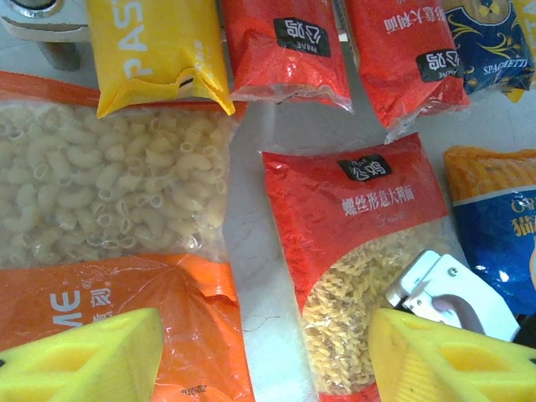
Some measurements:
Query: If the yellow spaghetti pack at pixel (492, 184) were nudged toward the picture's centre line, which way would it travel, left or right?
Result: Left.
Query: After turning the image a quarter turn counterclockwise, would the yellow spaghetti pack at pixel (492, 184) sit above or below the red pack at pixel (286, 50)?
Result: Above.
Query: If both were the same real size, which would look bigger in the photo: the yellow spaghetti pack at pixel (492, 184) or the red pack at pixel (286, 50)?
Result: The red pack.
